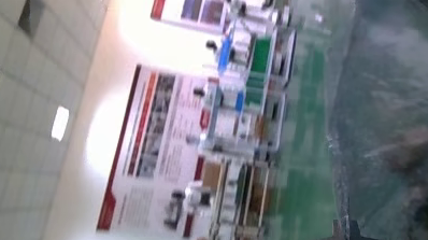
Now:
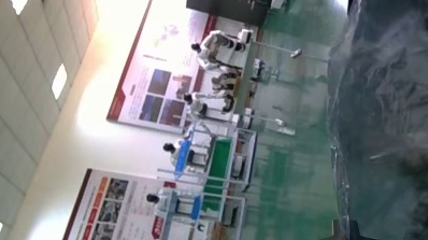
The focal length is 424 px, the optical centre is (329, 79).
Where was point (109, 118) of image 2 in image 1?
[152, 17]
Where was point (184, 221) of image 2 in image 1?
[229, 113]
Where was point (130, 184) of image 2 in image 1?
[177, 79]
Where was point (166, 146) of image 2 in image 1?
[208, 44]
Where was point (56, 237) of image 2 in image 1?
[116, 125]
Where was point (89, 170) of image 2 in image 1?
[139, 66]
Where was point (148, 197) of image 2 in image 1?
[195, 91]
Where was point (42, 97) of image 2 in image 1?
out of view
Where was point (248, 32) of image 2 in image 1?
out of view
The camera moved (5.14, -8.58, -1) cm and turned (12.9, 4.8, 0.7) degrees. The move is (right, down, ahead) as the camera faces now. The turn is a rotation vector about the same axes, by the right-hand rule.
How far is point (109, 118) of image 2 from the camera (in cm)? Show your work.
Same point in image 1: (152, 17)
Lens distortion: small
Without the rotation = (152, 17) rotated by (-12.9, -4.8, -0.7) degrees = (110, 115)
Disparity in y = 115 - 118 = -3 px, too small to triangulate
Estimated depth ~ 739.6 cm
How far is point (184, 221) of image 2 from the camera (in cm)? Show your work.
Same point in image 1: (229, 113)
Lens distortion: small
Without the rotation = (229, 113) rotated by (-12.9, -4.8, -0.7) degrees = (186, 216)
Disparity in y = 216 - 221 = -5 px, too small to triangulate
Estimated depth ~ 646.1 cm
